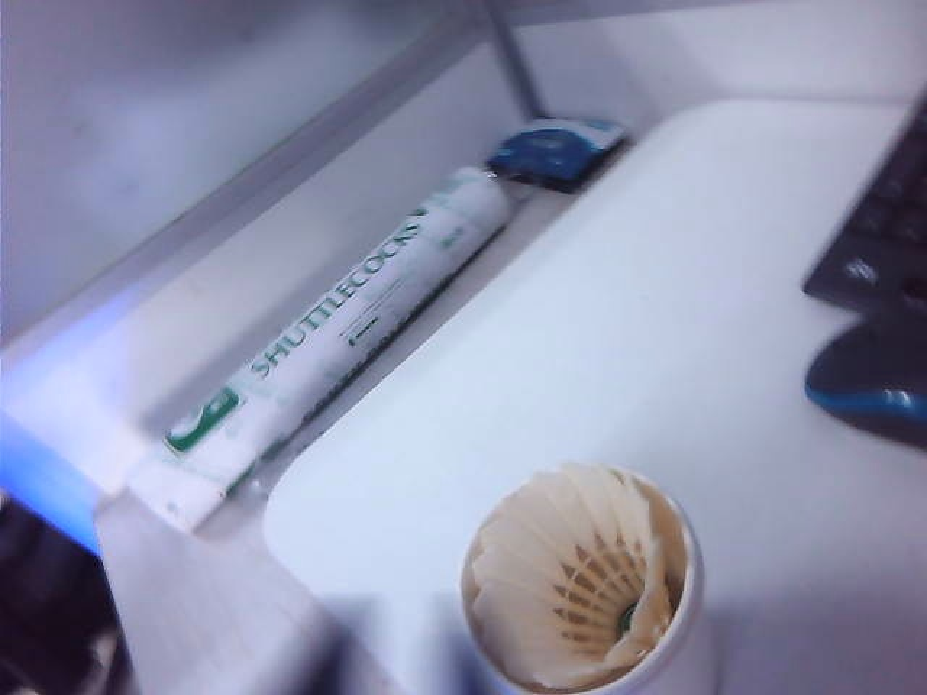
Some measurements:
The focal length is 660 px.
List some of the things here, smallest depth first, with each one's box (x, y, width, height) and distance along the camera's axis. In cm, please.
- white shuttlecock tube: [462, 465, 252, 230], 21.2 cm
- black computer mouse: [805, 314, 122, 135], 26.9 cm
- black keyboard: [804, 98, 123, 219], 31.6 cm
- white shuttlecock tube: [129, 167, 385, 364], 48.6 cm
- blue plastic packet: [487, 119, 139, 74], 63.9 cm

